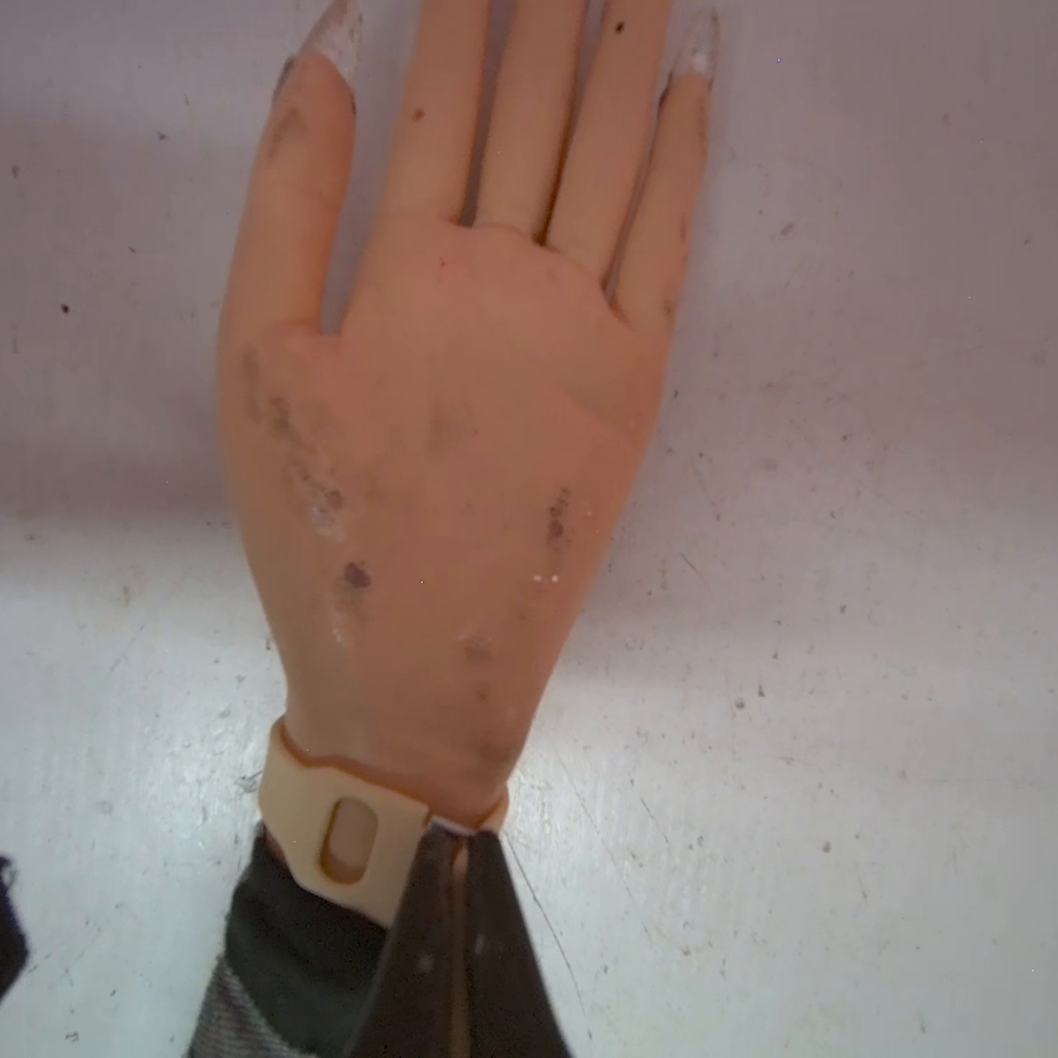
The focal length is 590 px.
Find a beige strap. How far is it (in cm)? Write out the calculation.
Position in the image: (301, 791)
Endpoints: (306, 889), (367, 782)
Apparent size = √((367 - 306)² + (889 - 782)²) = 123 px
Physical size ≈ 2.3 cm
Distance = focal length · physical size / apparent size = 590 · 2.3 / 123 = 11.0 cm
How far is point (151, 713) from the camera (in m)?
0.150
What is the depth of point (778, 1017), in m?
0.162
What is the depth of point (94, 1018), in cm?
15.8
